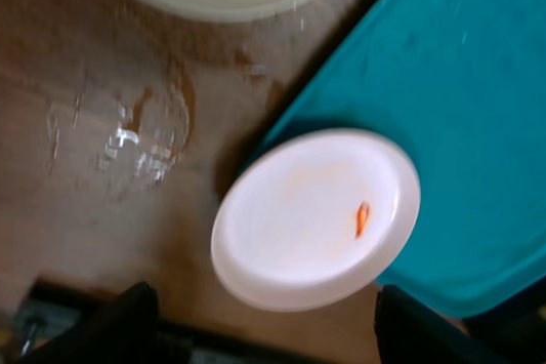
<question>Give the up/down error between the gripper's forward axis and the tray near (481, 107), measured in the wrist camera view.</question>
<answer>up 0.3 inches</answer>
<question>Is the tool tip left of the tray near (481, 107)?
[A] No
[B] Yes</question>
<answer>[B]</answer>
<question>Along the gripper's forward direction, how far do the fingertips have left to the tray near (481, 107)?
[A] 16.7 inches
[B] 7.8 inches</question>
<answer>[B]</answer>
